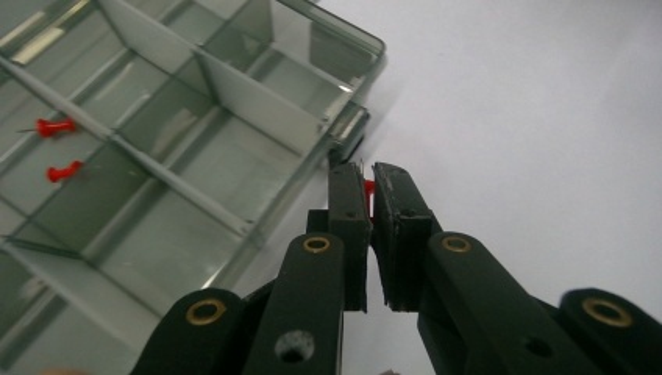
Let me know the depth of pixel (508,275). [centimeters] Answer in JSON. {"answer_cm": 6.3}
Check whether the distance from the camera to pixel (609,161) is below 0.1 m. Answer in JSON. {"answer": false}
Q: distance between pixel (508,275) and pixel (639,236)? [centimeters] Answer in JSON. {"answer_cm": 17.1}
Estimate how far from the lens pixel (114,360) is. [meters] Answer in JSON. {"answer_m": 0.138}
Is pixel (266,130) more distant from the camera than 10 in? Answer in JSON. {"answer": false}
